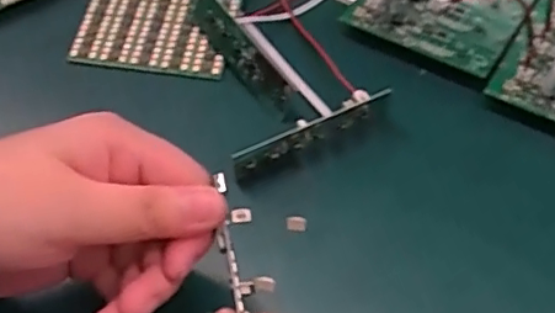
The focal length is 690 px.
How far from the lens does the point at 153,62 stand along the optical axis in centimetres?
39.1

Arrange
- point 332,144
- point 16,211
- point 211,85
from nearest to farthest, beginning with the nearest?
point 16,211 → point 332,144 → point 211,85

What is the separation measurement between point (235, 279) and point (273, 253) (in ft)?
0.377

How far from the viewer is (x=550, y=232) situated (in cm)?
38.0

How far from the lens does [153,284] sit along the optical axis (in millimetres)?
242

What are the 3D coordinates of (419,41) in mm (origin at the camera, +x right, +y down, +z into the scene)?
(77, -63, 380)

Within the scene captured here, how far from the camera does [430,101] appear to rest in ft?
1.178

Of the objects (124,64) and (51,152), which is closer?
(51,152)

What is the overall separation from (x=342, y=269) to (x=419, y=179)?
6.2cm

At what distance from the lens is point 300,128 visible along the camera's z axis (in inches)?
13.00

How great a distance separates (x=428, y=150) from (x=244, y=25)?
12.1 centimetres

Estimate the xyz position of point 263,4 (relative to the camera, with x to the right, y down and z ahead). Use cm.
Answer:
(-0.8, -9.1, 41.8)

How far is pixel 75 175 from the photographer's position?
0.775 feet

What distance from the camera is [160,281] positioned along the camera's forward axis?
242 mm

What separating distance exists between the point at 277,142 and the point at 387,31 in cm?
10.2

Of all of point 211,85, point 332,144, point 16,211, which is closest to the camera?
point 16,211

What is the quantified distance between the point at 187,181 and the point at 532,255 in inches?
8.88

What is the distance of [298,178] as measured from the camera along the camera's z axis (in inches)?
13.39

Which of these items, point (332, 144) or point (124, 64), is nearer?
point (332, 144)

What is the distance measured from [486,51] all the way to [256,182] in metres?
0.145

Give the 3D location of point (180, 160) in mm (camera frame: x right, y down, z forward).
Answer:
(-35, 2, 250)

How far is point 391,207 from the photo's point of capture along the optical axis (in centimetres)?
36.3

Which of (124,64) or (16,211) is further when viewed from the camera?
(124,64)
